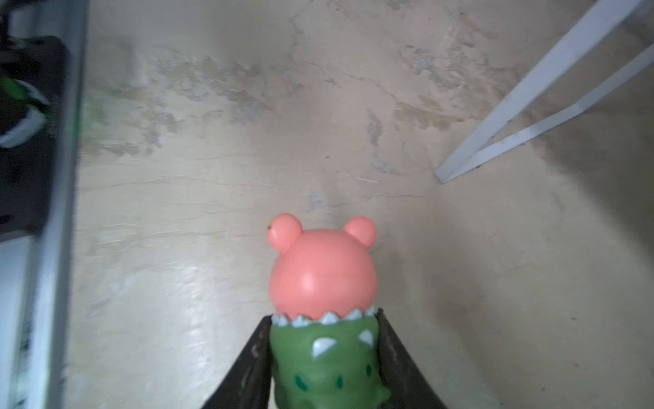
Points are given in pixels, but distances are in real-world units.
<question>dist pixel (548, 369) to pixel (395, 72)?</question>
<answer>about 0.276 metres</answer>
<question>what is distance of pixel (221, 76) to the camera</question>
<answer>about 0.239 metres</answer>
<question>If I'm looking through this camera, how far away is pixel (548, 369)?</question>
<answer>about 0.157 metres</answer>
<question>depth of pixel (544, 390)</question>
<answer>about 0.152 metres</answer>
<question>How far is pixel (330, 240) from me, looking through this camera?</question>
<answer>about 0.086 metres</answer>
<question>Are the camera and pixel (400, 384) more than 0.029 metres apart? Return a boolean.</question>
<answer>true</answer>
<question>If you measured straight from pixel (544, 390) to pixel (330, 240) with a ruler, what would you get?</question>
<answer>about 0.189 metres</answer>
